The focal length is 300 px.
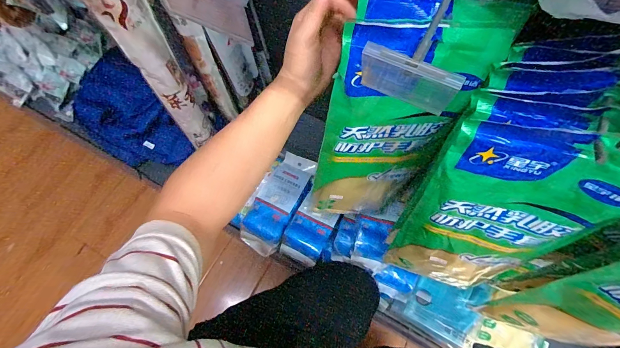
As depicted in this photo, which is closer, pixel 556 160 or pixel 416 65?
pixel 416 65

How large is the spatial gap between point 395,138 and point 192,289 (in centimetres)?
26.0

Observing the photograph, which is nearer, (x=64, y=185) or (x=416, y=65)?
(x=416, y=65)

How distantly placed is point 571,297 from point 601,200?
15.7 cm

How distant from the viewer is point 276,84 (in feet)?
1.10

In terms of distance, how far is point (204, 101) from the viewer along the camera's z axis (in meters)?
0.79

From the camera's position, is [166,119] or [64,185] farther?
[64,185]

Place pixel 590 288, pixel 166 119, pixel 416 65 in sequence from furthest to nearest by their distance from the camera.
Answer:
pixel 166 119
pixel 590 288
pixel 416 65

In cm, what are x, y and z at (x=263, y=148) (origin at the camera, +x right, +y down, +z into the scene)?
(-5.4, -3.0, 35.1)

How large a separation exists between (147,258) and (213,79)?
1.579 feet

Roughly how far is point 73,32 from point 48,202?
54.4cm

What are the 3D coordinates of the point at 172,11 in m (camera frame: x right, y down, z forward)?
(-0.216, -0.257, 0.476)

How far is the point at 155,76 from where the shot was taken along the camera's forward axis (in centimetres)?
52.1

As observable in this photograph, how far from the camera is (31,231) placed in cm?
95.6

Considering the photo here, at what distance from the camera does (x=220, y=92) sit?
0.68 meters

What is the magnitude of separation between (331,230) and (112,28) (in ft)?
1.72

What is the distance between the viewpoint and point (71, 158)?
1.00 meters

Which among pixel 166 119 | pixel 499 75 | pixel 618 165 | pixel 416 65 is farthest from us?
pixel 166 119

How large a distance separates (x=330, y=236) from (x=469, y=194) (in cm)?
41.4

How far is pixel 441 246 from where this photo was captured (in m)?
0.37

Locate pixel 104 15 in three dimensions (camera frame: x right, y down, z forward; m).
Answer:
(-0.276, -0.213, 0.406)

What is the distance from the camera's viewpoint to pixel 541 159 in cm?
24.1

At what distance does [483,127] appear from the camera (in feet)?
0.78
